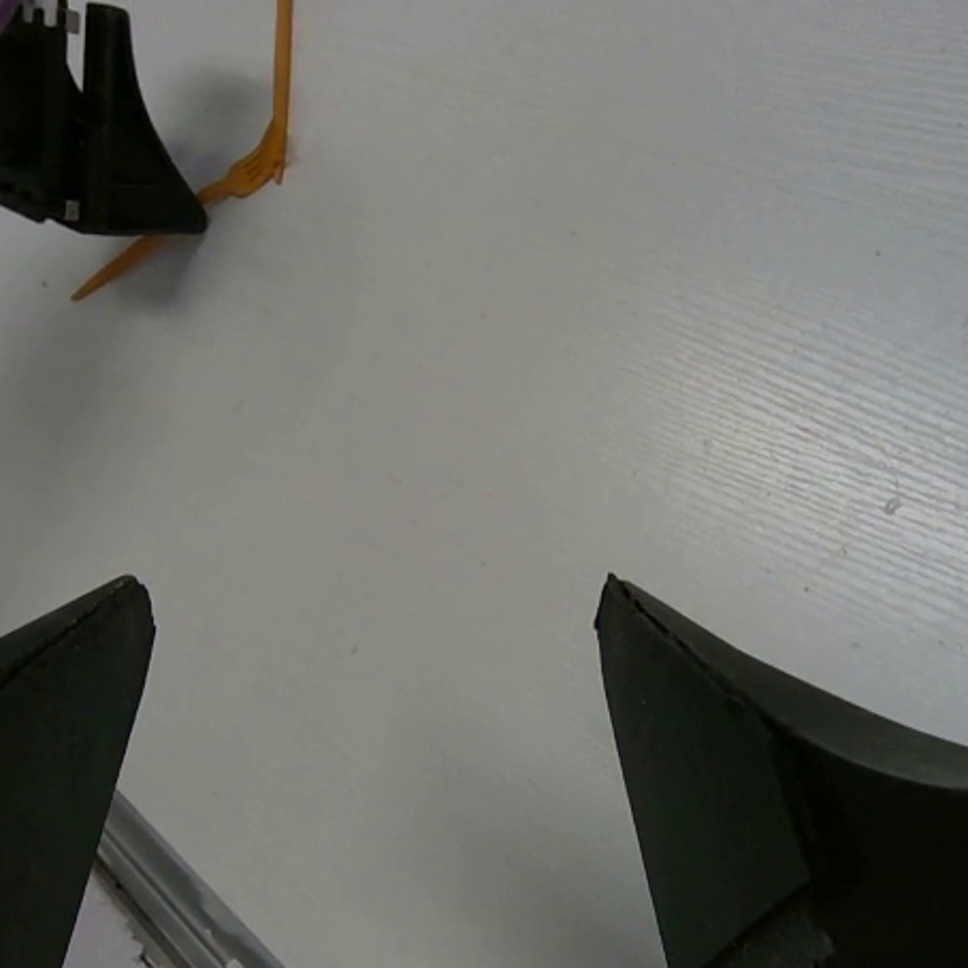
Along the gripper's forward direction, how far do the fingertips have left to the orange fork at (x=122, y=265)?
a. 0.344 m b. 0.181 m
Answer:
a.
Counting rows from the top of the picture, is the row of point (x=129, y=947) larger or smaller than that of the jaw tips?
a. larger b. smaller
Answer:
a.
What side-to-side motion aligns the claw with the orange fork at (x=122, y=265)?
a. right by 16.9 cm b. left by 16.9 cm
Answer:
b.
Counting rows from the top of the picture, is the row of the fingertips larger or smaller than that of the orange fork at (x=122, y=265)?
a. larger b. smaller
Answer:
a.
